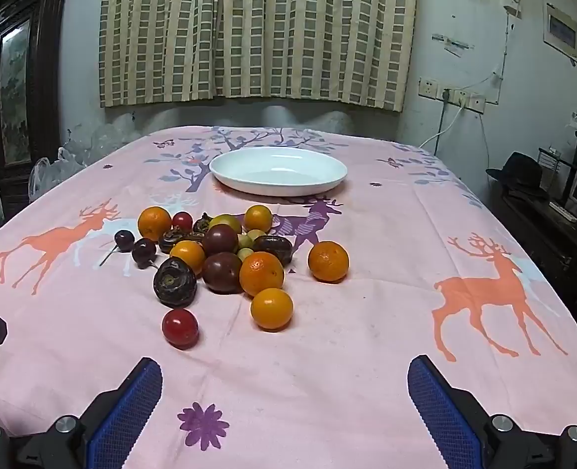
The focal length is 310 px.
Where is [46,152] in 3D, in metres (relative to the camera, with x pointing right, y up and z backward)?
(-1.366, 0.521, -1.302)

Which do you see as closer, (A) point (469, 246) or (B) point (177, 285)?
(B) point (177, 285)

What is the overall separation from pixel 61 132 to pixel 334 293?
75.95 inches

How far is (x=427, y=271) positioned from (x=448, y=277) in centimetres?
2.8

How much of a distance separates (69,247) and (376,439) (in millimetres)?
427

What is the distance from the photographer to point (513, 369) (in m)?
0.207

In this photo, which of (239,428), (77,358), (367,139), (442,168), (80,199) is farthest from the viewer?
(367,139)

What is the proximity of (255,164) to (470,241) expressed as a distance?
0.439 m

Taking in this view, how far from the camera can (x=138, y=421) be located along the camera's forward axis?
3.05 inches

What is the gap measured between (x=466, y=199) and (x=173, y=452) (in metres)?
0.617

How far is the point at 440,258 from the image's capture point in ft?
1.201

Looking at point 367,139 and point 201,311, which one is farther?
point 367,139

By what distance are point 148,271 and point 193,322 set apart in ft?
0.400

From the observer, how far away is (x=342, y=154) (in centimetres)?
75.9

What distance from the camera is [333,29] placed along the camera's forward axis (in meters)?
1.079

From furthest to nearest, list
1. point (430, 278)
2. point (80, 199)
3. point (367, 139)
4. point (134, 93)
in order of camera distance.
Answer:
point (134, 93)
point (367, 139)
point (80, 199)
point (430, 278)

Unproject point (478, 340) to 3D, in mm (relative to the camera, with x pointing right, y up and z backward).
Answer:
(187, -97, -244)

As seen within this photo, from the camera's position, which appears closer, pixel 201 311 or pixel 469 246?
pixel 201 311

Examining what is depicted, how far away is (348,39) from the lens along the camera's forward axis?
42.44 inches

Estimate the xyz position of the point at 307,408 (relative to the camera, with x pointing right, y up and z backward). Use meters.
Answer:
(0.013, -0.116, -0.181)

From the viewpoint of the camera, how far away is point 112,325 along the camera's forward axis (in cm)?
24.1

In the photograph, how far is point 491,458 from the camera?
0.153ft

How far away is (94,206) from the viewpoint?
458 millimetres
